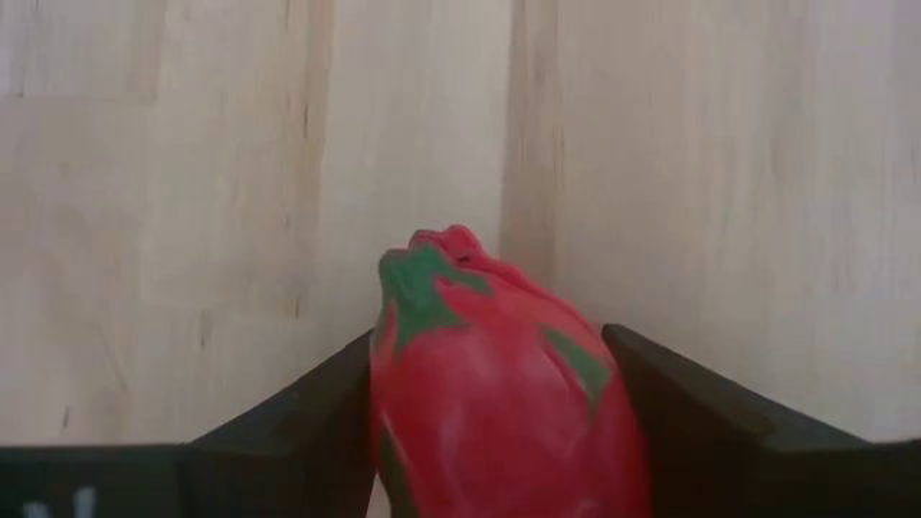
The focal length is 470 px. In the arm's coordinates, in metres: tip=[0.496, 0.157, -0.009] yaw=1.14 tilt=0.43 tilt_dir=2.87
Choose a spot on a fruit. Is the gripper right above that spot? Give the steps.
Fruit: pixel (497, 389)
Spot straight below the gripper: (502, 342)
Offset right in the picture ≈ -0.002 m
Offset up in the picture ≈ -0.003 m
Picture right, in the arm's axes = (cos(yaw), sin(yaw)) = (cos(1.14), sin(1.14)) = (0.418, 0.909)
Picture up, in the arm's axes = (-sin(yaw), cos(yaw)) = (-0.909, 0.418)
Move = offset right × picture right + offset up × picture up = -0.002 × (0.418, 0.909) + (-0.003) × (-0.909, 0.418) = (0.002, -0.003) m
Goal = tip + move = (0.496, 0.157) + (0.002, -0.003) = (0.498, 0.154) m
Length of the move = √(0.002² + (-0.003)²) = 0.004 m
Lined up (within 0.02 m)? 0.004 < 0.02, so yes
